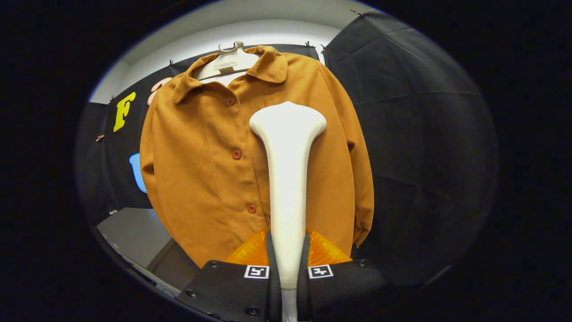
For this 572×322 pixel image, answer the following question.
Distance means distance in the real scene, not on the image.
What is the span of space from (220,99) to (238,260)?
264mm

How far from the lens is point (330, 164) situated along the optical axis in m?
0.24

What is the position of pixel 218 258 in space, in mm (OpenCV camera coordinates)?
(-140, 208, 210)

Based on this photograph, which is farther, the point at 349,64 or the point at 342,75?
the point at 342,75

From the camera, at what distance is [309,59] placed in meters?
0.25

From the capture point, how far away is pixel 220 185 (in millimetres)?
227

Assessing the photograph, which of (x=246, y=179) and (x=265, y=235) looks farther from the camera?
(x=246, y=179)

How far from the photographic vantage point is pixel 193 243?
20.3 centimetres

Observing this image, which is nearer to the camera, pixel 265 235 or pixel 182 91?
pixel 265 235

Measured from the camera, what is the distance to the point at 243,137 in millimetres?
224

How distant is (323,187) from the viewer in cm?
23.8

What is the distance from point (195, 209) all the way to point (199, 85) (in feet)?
0.85

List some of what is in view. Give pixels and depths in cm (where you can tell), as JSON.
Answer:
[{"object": "shirt", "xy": [210, 179], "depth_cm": 22.5}, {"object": "garment steamer", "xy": [288, 179]}]

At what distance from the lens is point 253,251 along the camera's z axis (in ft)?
0.29

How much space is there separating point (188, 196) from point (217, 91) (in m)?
0.23

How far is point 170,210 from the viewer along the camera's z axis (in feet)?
0.66

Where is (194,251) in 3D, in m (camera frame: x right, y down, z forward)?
(-0.190, 0.194, 0.197)

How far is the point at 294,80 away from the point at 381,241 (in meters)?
0.82
